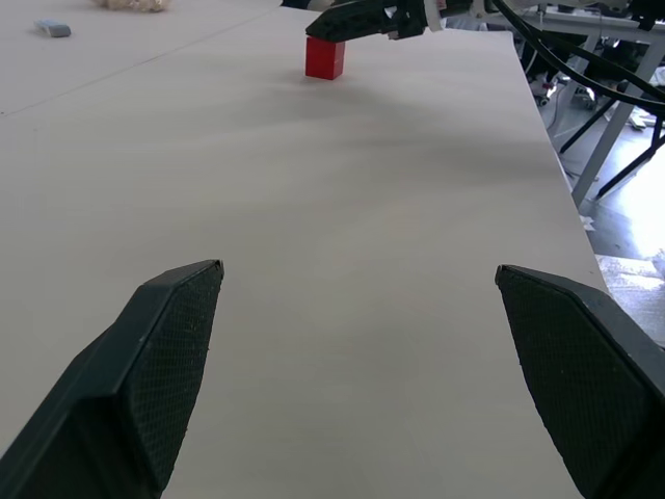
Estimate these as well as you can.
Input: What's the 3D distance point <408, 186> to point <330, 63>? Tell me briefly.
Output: From point <408, 186> to point <330, 63> it is 8.4 inches.
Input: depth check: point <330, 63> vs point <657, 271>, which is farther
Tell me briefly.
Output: Of point <330, 63> and point <657, 271>, the camera is farther from point <657, 271>.
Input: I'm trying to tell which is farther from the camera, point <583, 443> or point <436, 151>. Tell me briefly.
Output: Comparing point <436, 151> and point <583, 443>, the more distant object is point <436, 151>.
